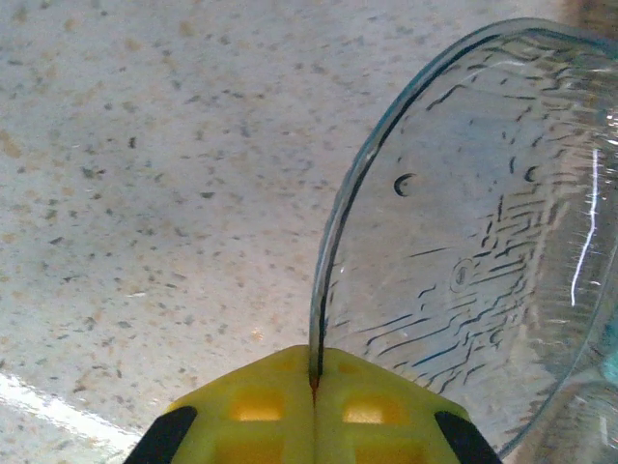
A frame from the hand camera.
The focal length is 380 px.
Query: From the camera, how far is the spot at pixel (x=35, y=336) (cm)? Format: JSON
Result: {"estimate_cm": 11.3}
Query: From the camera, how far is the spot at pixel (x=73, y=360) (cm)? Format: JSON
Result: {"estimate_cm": 11.9}
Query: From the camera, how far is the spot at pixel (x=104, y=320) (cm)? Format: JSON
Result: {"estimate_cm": 12.2}
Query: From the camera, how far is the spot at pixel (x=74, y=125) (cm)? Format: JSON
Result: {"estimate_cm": 10.8}
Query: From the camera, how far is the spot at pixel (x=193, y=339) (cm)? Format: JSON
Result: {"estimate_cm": 13.8}
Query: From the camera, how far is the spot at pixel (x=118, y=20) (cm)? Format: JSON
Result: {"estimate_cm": 10.8}
